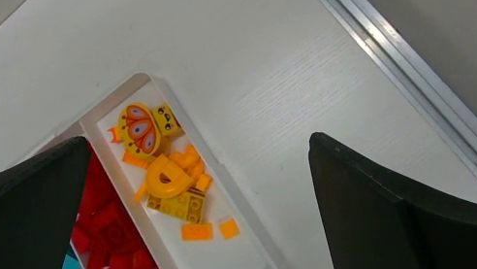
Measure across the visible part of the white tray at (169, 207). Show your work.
Real span ≈ 11.2 cm
Edges: (138, 227), (227, 171)
Span in pixels = √((227 - 138)² + (227 - 171)²) = 105 px
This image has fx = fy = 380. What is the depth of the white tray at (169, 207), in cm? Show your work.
Depth = focal length · real span / span in pixels = 380 · 11.2 / 105 = 40.5 cm
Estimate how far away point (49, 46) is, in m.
0.501
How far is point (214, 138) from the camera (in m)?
0.423
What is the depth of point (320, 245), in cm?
37.9
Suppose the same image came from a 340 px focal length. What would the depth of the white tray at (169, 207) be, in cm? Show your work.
Depth = focal length · real span / span in pixels = 340 · 11.2 / 105 = 36.3 cm
